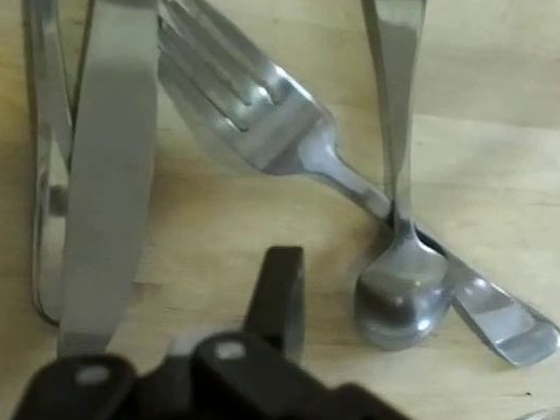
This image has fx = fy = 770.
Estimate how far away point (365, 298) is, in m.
0.265
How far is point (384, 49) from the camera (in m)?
0.224
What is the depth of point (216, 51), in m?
0.210
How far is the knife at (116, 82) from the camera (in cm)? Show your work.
True size ~ 2.0 cm
Edges: (79, 80), (157, 86)
Apparent size = sqrt((157 - 79)**2 + (86 - 80)**2) = 78 px
Depth = focal length * true size / apparent size = 770 * 2.0 / 78 = 19.7 cm
